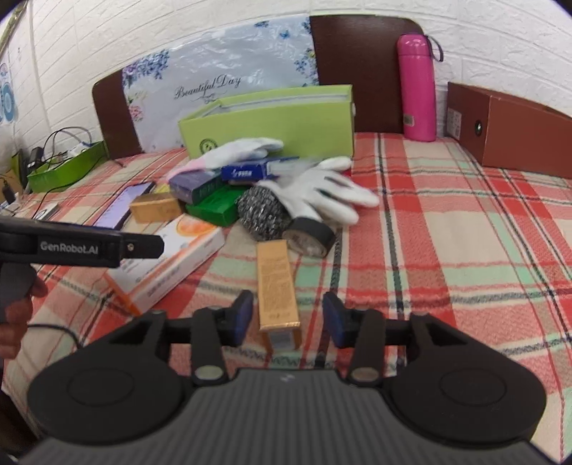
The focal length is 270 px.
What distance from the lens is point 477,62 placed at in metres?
0.349

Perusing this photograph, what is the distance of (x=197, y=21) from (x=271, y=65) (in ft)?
0.713

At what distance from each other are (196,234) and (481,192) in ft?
1.118

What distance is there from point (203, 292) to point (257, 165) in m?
0.142

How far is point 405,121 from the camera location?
0.416m

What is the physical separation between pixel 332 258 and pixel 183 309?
13.3 cm

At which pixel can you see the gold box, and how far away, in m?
(277,286), 0.171 m

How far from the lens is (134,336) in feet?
0.241

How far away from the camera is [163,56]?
0.463m

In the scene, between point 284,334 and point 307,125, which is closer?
point 284,334

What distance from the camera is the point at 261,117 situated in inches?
14.15

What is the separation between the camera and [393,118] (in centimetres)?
46.0

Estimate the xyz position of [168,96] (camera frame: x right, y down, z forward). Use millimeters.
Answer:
(-282, -326, 524)

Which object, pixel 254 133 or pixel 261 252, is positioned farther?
pixel 254 133

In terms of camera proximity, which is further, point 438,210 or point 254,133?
point 254,133

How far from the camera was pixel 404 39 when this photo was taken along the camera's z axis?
0.331 metres

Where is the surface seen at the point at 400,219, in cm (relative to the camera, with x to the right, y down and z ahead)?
(11.7, -1.5, 25.9)

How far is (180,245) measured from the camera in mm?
237
